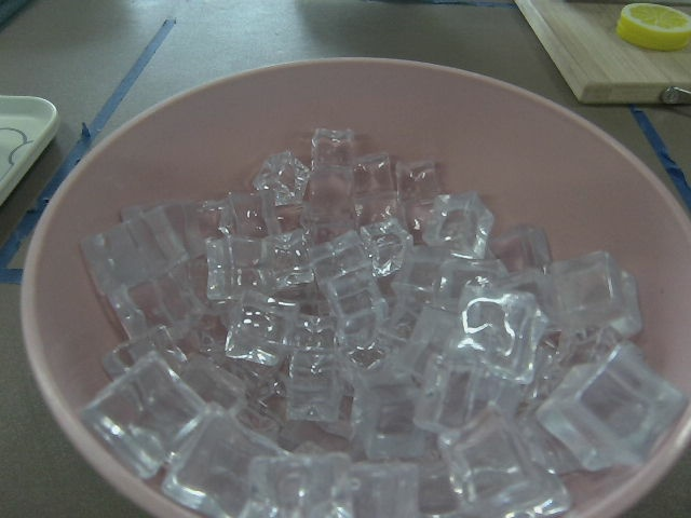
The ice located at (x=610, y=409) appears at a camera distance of 13 cm.
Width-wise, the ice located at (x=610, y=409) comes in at 3 cm.
